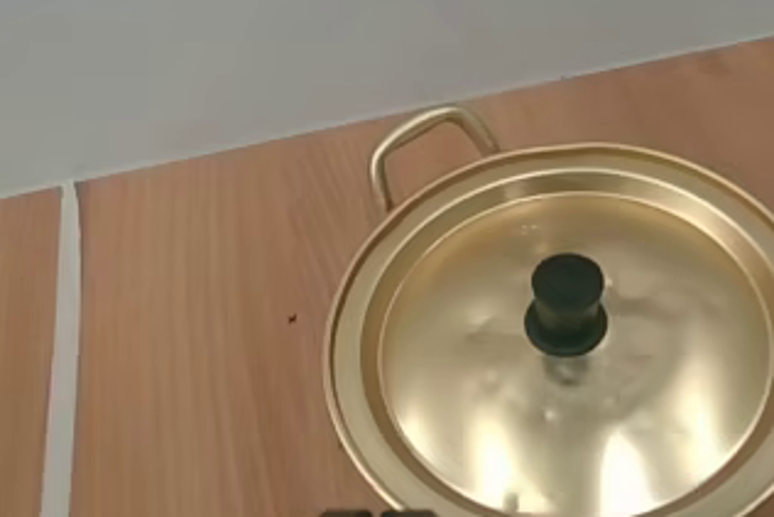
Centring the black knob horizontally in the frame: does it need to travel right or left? left
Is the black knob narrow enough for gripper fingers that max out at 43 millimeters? yes
